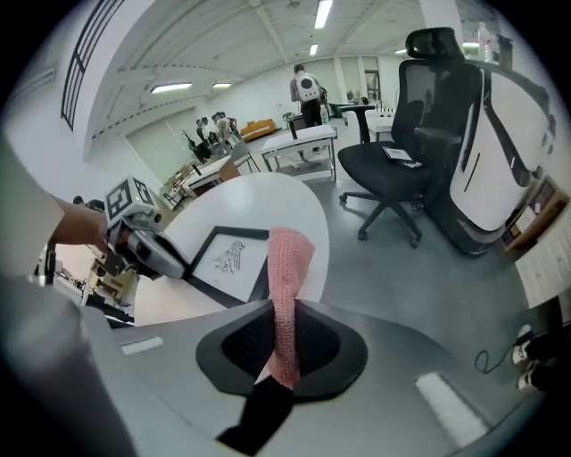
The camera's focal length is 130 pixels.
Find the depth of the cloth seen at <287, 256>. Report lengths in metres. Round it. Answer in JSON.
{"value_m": 0.10}
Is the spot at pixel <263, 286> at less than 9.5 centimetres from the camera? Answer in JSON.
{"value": false}
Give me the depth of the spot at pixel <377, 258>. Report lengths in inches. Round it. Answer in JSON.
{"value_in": 31}
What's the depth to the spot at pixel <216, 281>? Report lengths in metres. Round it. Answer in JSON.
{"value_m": 0.17}
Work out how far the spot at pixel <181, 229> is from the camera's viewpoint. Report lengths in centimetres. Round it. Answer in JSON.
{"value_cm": 32}
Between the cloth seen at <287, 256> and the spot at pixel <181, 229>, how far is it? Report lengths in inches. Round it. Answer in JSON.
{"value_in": 14}
